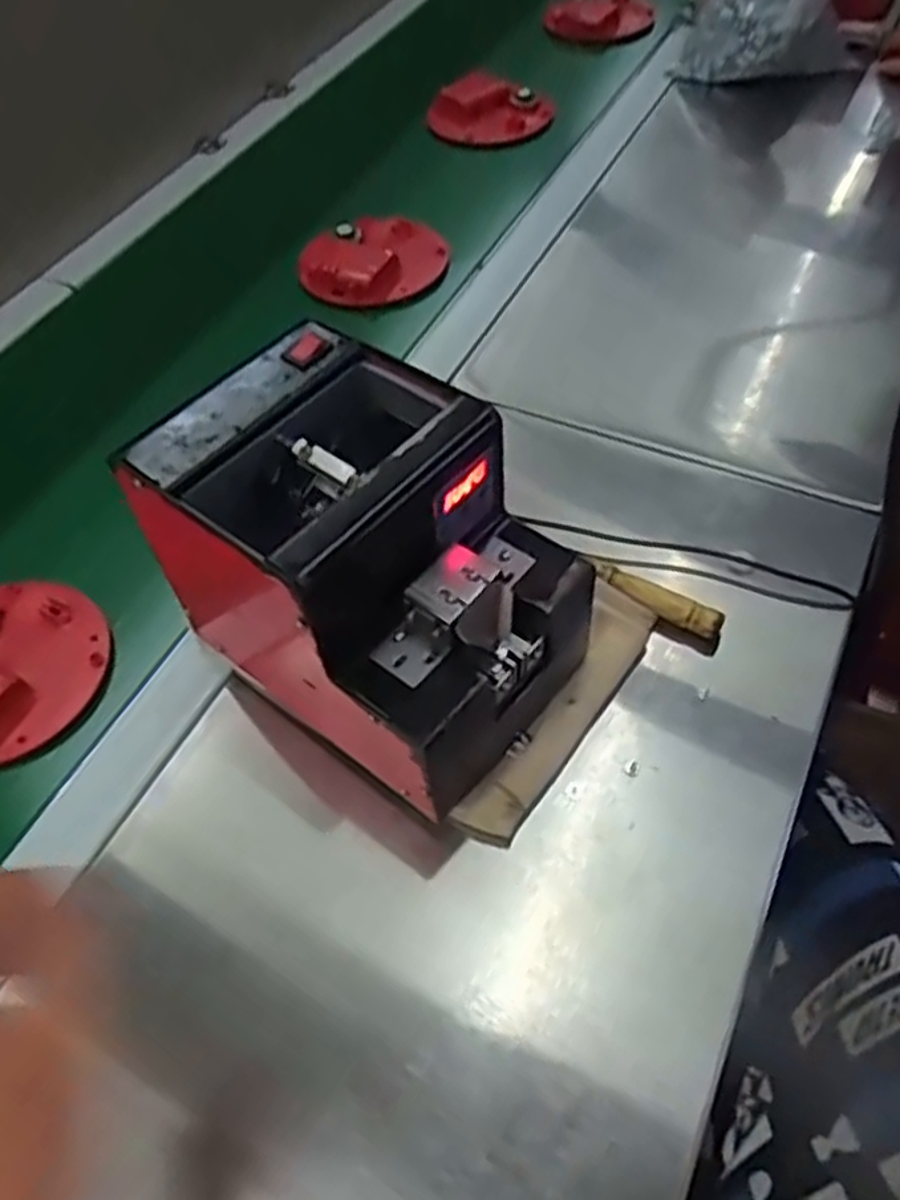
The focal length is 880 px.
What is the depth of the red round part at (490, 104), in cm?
85.8
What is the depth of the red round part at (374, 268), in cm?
71.6
